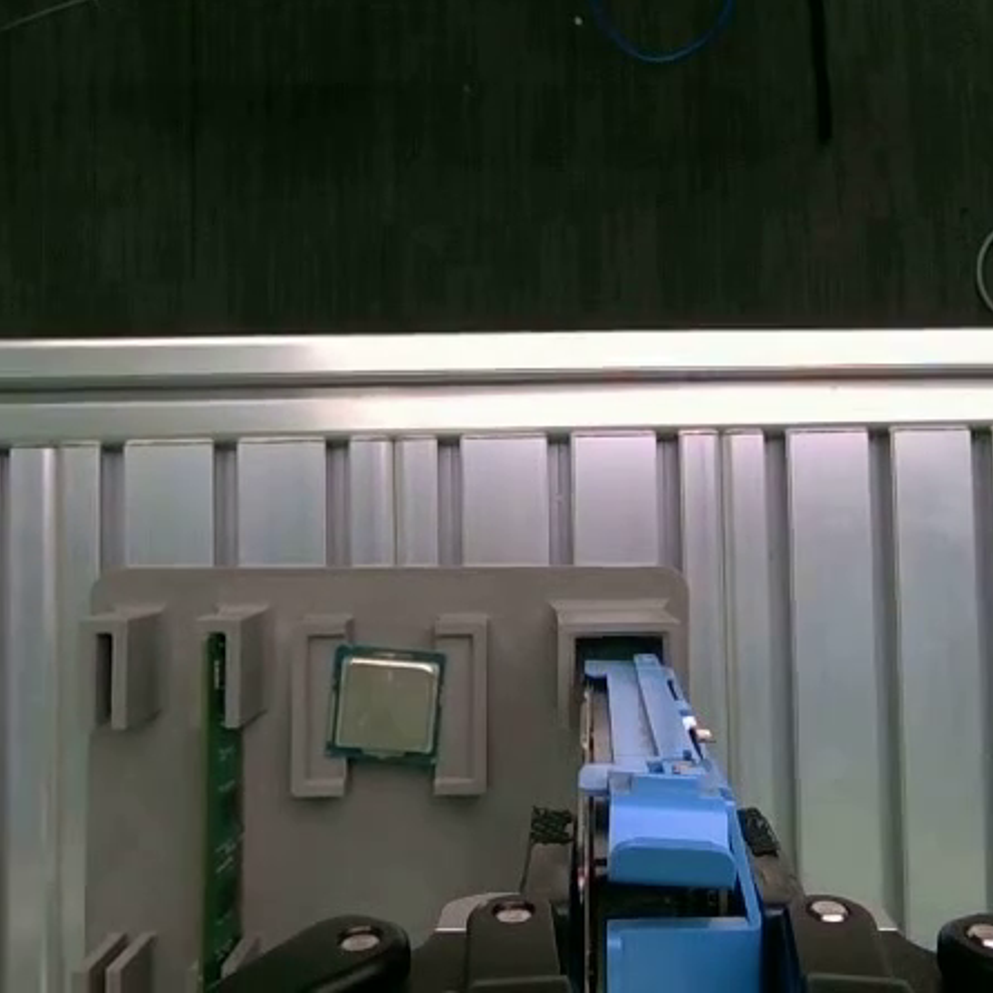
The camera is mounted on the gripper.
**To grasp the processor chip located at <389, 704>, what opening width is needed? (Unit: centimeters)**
3.5 cm

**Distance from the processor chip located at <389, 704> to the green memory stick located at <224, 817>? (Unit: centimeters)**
6.5 cm

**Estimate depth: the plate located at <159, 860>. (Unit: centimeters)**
29.8 cm

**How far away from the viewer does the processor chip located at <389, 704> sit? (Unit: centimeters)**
29.3 cm

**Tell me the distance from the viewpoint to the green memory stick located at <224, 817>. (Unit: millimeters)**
287 mm

